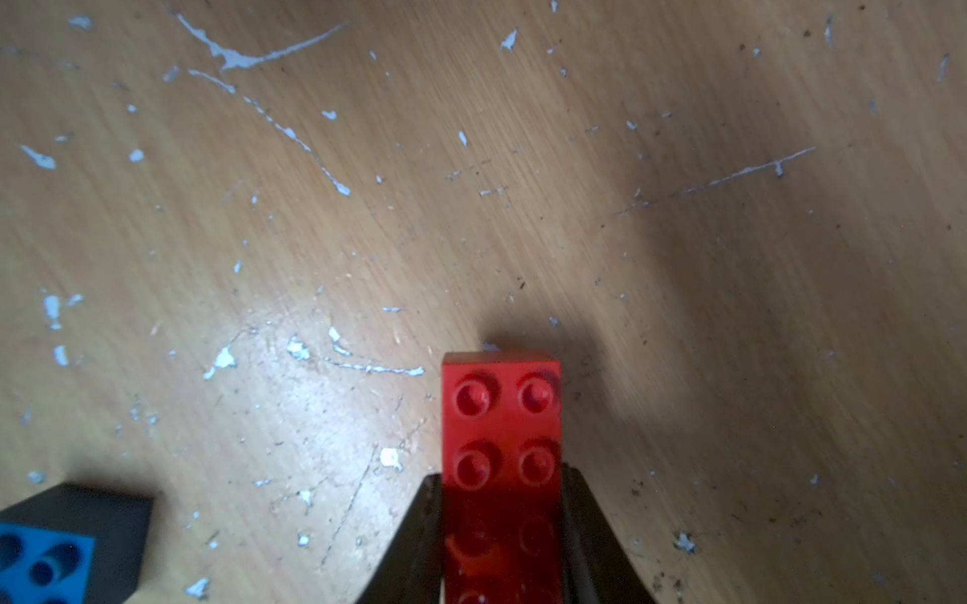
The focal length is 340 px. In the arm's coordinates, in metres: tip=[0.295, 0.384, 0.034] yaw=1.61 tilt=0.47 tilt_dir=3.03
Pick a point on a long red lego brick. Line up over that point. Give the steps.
Long red lego brick: pixel (501, 418)
Where the gripper would land: (489, 493)
Gap right in the image ≈ 0.002 m
Gap up in the image ≈ 0.023 m
Image right, in the arm's axes = (cos(yaw), sin(yaw)) = (cos(1.61), sin(1.61)) = (-0.039, 0.999)
Image up, in the arm's axes = (-sin(yaw), cos(yaw)) = (-0.999, -0.039)
Move = gap right * image right + gap up * image up = 0.002 * (-0.039, 0.999) + 0.023 * (-0.999, -0.039) = (-0.023, 0.001) m
Goal = tip + move = (0.295, 0.384) + (-0.023, 0.001) = (0.272, 0.385) m
Distance to move = sqrt((-0.023)^2 + 0.001^2) = 0.023 m
Already lined up (within 0.02 m)? 0.023 >= 0.02, so no
